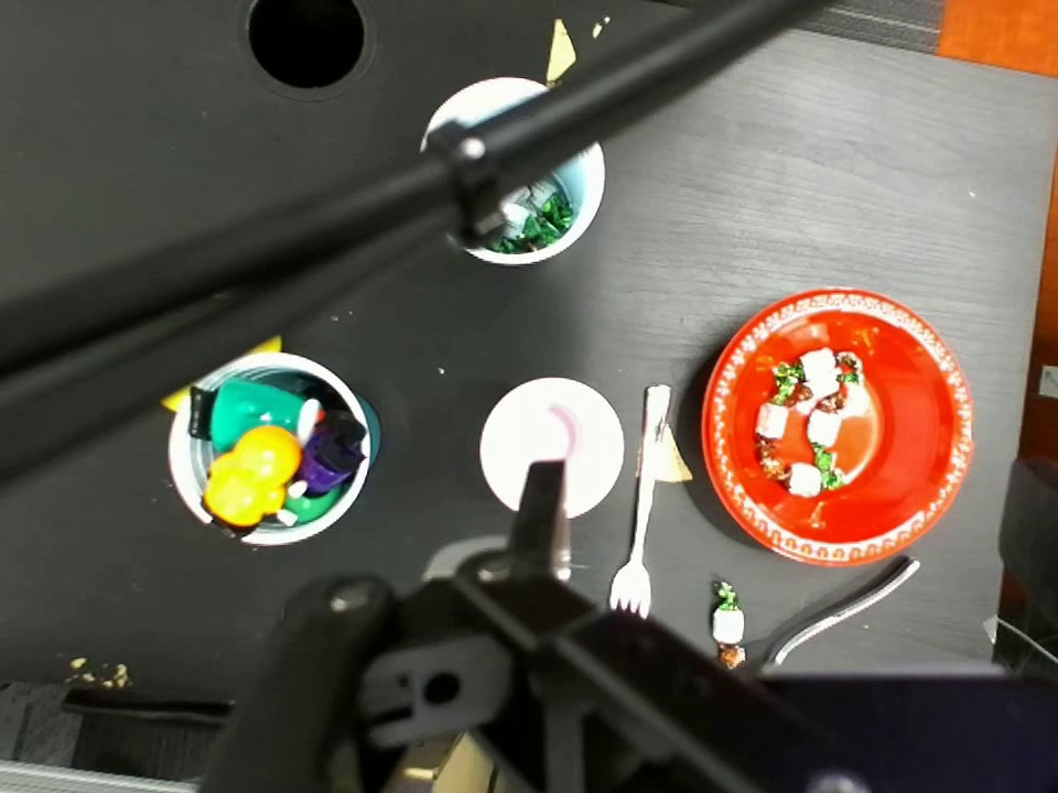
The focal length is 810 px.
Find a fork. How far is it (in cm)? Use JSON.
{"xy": [641, 500], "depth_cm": 54.9}
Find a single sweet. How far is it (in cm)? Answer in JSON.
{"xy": [730, 627], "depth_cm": 55.6}
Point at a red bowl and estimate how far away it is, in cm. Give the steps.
Position in the image: (928, 486)
Edges: (836, 289), (836, 566)
Span in pixels = 566 - 289 = 277 px
Real span ~ 17.8 cm
Depth = focal length * real span / span in pixels = 810 * 17.8 / 277 = 52.1 cm
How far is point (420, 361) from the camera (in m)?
0.534
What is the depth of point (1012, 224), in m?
0.578
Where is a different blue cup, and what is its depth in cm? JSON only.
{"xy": [181, 468], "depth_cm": 40.6}
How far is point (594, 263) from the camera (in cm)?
54.6
